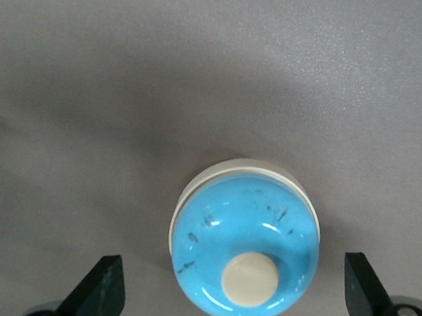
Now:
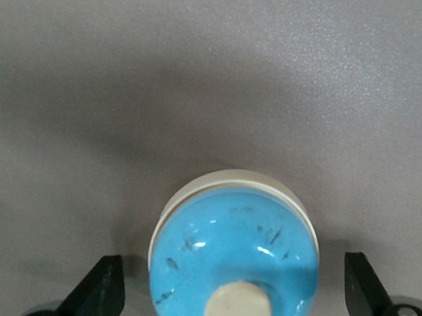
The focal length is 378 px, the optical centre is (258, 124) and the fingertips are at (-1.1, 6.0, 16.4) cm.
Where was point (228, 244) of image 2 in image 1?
[241, 222]
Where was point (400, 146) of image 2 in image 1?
[392, 139]
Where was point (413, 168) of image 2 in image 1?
[404, 159]
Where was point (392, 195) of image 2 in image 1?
[385, 183]
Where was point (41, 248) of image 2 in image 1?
[71, 227]
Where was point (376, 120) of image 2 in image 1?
[371, 115]
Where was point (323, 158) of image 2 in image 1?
[323, 149]
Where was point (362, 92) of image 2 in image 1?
[358, 91]
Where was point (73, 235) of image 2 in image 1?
[101, 216]
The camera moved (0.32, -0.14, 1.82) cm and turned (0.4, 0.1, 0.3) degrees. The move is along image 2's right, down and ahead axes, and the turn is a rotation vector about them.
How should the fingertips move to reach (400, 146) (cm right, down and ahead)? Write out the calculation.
In image 1: (392, 139)
Lens distortion: small
With the camera's turn undone = (392, 139) rotated by (-0.4, -0.1, -0.3) degrees = (391, 141)
Disparity in x = 391 - 400 = -9 px, too small to triangulate
Depth by eye ≈ 14.8 cm
Right of the camera = (x - centre x) · depth / focal length = (400 - 258) · 14.8 / 378 = 5.6 cm
Down from the camera = (y - centre y) · depth / focal length = (146 - 124) · 14.8 / 378 = 0.9 cm
Offset = (right, down, depth) - fingertips = (5.6, 0.9, 14.8) - (-1.1, 6.0, 16.4) = (6.7, -5.1, -1.6) cm
Would the fingertips close on that exact spot? no
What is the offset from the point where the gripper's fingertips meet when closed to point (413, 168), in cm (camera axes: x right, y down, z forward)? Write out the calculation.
In image 1: (404, 159)
Lens distortion: small
With the camera's turn undone = (404, 159) rotated by (-0.4, -0.1, -0.3) degrees = (404, 161)
Disparity in x = 404 - 413 = -9 px, too small to triangulate
Depth by eye ≈ 14.9 cm
Right of the camera = (x - centre x) · depth / focal length = (413 - 258) · 14.9 / 378 = 6.1 cm
Down from the camera = (y - centre y) · depth / focal length = (168 - 124) · 14.9 / 378 = 1.7 cm
Offset = (right, down, depth) - fingertips = (6.1, 1.7, 14.9) - (-1.1, 6.0, 16.4) = (7.2, -4.3, -1.5) cm
Would the fingertips close on that exact spot? no
